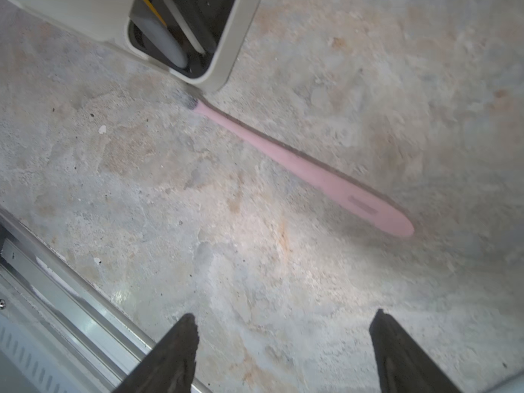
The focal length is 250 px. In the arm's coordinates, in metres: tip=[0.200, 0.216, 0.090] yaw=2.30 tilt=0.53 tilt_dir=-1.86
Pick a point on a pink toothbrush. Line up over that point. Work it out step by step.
Pink toothbrush: at (360, 202)
Going straight down, the gripper lands at: (321, 257)
Gap right in the picture: about 0.025 m
Gap up in the picture: about 0.037 m
Picture right, in the arm's axes = (cos(yaw), sin(yaw)) = (cos(2.30), sin(2.30)) = (-0.666, 0.746)
Picture up, in the arm's axes = (-sin(yaw), cos(yaw)) = (-0.746, -0.666)
Move = gap right * picture right + gap up * picture up = 0.025 * (-0.666, 0.746) + 0.037 * (-0.746, -0.666) = (-0.044, -0.006) m
Target = tip + move = (0.200, 0.216) + (-0.044, -0.006) = (0.156, 0.210) m
Distance to move = sqrt((-0.044)^2 + (-0.006)^2) = 0.044 m
Lined up before moving (within 0.02 m)? 0.044 >= 0.02, so no
